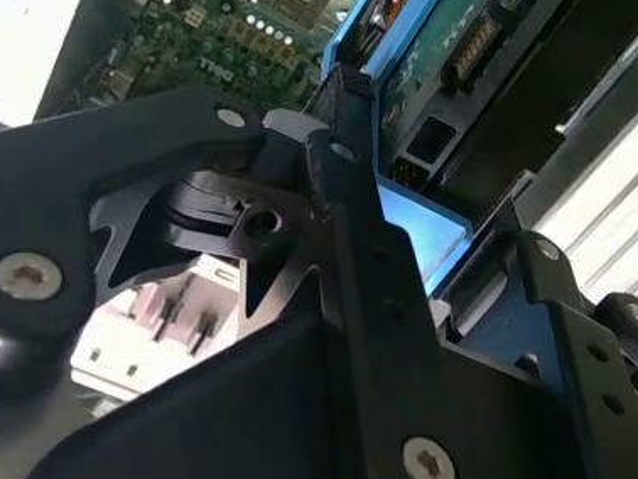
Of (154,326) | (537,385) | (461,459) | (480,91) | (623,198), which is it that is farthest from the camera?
(154,326)

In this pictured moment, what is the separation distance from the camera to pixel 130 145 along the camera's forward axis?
0.09 meters

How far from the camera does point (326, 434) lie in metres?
0.07

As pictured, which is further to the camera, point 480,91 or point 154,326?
point 154,326

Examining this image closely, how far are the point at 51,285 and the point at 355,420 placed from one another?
0.109 feet

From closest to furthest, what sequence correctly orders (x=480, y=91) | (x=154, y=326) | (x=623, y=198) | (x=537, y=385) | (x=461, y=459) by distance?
(x=461, y=459)
(x=537, y=385)
(x=480, y=91)
(x=623, y=198)
(x=154, y=326)

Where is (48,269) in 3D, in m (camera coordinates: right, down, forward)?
(-0.028, 0.003, 0.072)

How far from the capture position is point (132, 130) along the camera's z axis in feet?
0.31

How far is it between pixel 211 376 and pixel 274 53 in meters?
0.43

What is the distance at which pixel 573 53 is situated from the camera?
115 mm

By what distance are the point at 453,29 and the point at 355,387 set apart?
0.08m

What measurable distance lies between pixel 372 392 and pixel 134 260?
0.157 feet

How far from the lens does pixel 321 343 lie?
83mm

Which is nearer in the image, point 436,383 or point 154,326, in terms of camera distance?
point 436,383

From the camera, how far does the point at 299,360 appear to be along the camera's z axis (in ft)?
0.26

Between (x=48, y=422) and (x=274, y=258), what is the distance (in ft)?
0.16

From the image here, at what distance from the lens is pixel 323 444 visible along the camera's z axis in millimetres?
72

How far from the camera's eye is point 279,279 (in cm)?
10.5

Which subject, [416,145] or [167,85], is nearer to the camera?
[416,145]

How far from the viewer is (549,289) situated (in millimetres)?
114

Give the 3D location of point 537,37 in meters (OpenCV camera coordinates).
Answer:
(0.039, -0.036, 0.115)

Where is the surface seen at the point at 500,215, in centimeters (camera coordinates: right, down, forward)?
(3.7, -0.5, 13.4)

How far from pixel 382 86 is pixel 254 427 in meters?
0.10
